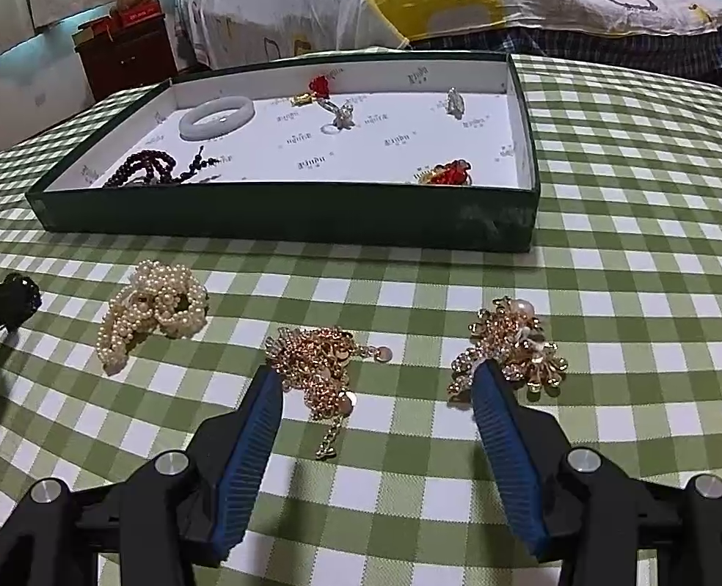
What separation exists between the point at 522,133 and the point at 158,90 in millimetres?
341

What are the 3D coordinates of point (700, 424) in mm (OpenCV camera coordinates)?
(121, 50, 123)

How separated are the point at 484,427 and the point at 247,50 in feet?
3.78

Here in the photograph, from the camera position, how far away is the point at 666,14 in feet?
2.34

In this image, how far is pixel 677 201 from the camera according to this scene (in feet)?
0.70

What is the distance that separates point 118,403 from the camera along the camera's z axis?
0.17 metres

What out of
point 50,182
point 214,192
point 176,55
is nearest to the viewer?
point 214,192

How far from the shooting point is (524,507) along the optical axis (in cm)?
7.3

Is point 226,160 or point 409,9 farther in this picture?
point 409,9

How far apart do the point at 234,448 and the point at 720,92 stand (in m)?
0.62

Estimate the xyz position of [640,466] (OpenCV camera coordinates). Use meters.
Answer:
(0.091, 0.059, 0.120)

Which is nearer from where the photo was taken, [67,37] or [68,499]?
[68,499]

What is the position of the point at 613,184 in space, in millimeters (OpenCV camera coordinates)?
(149, -63, 231)

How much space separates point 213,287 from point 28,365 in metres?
0.11

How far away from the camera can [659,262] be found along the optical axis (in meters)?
0.18

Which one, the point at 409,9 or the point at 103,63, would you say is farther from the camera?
the point at 103,63

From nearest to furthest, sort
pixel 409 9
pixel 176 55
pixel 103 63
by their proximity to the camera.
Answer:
1. pixel 409 9
2. pixel 103 63
3. pixel 176 55

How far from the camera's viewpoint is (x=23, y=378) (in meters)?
0.18

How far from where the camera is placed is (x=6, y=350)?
0.19 m

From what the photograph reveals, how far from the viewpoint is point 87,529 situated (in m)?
0.07

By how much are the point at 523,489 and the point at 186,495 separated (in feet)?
0.21

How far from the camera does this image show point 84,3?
63.19 inches

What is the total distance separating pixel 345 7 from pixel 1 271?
0.51 metres
